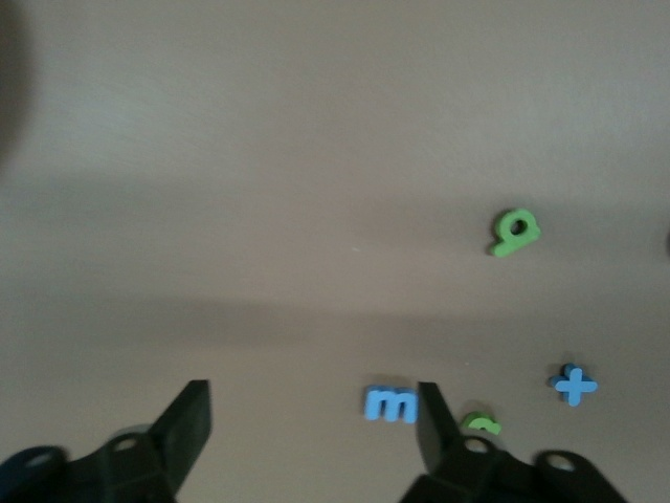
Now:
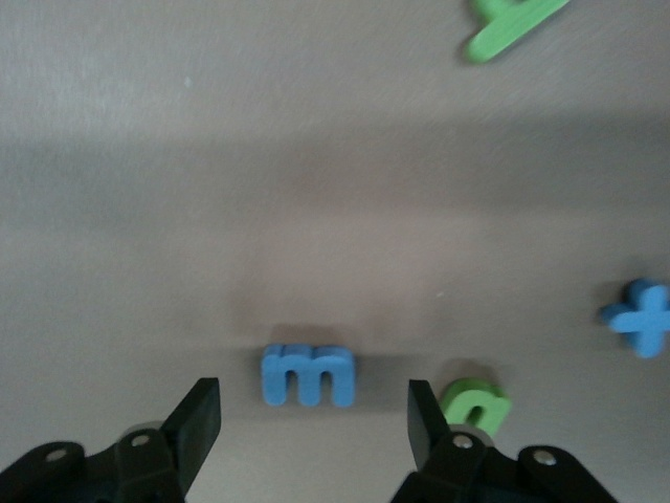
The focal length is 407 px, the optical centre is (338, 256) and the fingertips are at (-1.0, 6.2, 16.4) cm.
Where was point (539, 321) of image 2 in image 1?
[518, 382]
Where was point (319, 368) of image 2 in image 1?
[400, 400]
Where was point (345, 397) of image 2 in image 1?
[412, 418]
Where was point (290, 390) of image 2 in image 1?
[381, 411]
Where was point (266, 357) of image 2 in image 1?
[371, 392]
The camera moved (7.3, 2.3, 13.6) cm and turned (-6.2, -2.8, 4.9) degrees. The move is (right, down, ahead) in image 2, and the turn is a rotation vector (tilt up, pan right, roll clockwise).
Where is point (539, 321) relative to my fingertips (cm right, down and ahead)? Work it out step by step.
Same point in image 1: (518, 382)
Lens distortion: small
Corrected for the turn = (518, 382) rotated by (6.2, 2.8, -4.9) degrees = (546, 321)
Parallax in x = 546 - 539 = 7 px, too small to triangulate
Depth: about 15.8 cm
Right of the camera = (x - centre x) * depth / focal length = (539 - 338) * 15.8 / 407 = 7.8 cm
Down from the camera = (y - centre y) * depth / focal length = (321 - 256) * 15.8 / 407 = 2.5 cm
From the fingertips = (right, down, depth) - fingertips = (7.8, 2.5, 15.8) - (-1.0, 6.2, 16.4) = (8.8, -3.7, -0.6) cm
Would the fingertips close on that exact spot? no
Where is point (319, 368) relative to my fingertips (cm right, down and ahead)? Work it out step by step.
Same point in image 1: (400, 400)
Lens distortion: small
Corrected for the turn = (400, 400) rotated by (6.2, 2.8, -4.9) degrees = (428, 347)
Parallax in x = 428 - 319 = 109 px
Pixels from centre = 428 - 338 = 90 px
Depth = (focal length * move right - pixels from centre * move ahead) / parallax = (407 * 7.3 - 90 * 13.6) / 109 = (2971.1 - 1224) / 109 = 1747.1 / 109 = 16.0 cm
Right of the camera = (x - centre x) * depth / focal length = (319 - 338) * 16.0 / 407 = -0.7 cm
Down from the camera = (y - centre y) * depth / focal length = (368 - 256) * 16.0 / 407 = 4.4 cm
From the fingertips = (right, down, depth) - fingertips = (-0.7, 4.4, 16.0) - (-1.0, 6.2, 16.4) = (0.3, -1.8, -0.4) cm
Would the fingertips close on that exact spot? maybe
